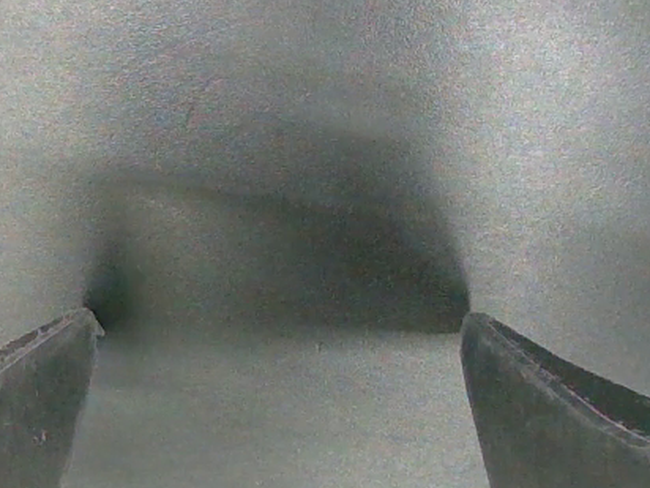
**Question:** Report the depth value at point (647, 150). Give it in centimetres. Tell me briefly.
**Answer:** The distance between the lens and point (647, 150) is 14.0 cm.

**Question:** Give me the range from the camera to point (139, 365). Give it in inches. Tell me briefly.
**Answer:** The distance from the camera to point (139, 365) is 6.2 in.

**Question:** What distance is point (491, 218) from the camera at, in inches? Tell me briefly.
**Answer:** The camera sees point (491, 218) at a depth of 5.7 in.

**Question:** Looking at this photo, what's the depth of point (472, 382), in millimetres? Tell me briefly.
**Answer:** Measured from the camera, point (472, 382) is 142 mm away.

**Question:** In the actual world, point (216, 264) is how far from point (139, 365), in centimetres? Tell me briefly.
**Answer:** A string stretched from point (216, 264) to point (139, 365) would measure 3.6 cm.

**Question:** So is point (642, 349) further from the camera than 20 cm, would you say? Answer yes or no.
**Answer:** no

